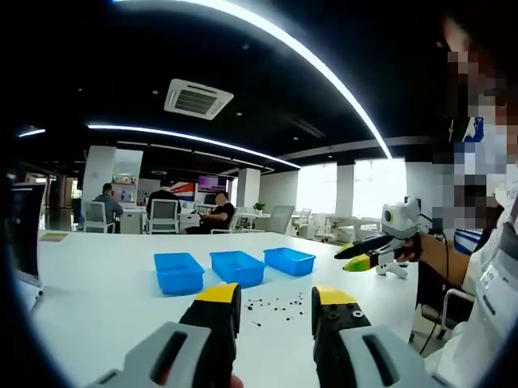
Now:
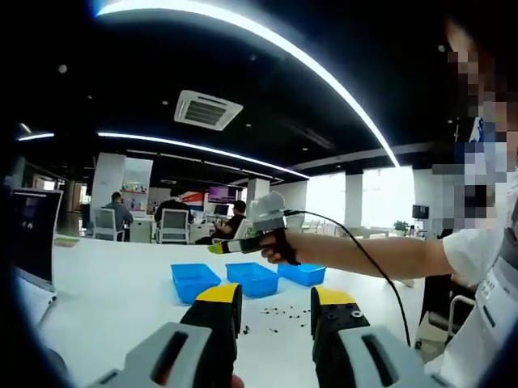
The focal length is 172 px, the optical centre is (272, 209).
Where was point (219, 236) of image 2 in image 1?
[209, 226]
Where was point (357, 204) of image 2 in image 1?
[348, 194]
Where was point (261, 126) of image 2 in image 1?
[252, 115]
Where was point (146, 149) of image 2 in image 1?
[136, 140]
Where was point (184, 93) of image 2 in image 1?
[174, 82]
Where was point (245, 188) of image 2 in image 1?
[236, 178]
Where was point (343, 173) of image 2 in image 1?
[335, 163]
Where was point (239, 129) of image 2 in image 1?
[230, 118]
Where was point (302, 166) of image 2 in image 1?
[293, 155]
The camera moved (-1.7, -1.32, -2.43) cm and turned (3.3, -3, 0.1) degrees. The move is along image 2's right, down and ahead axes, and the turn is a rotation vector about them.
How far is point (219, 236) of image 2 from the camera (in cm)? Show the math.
Match in image 1: (209, 226)
Lens distortion: small
With the camera's turn undone = (209, 226) rotated by (-3.3, 3, -0.1) degrees = (219, 236)
Disparity in x = 219 - 219 = 0 px, too small to triangulate
Depth by eye: about 236.2 cm
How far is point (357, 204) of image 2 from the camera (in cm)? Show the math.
Match in image 1: (348, 194)
Lens distortion: too large to triangulate
Depth by eye: about 422.4 cm
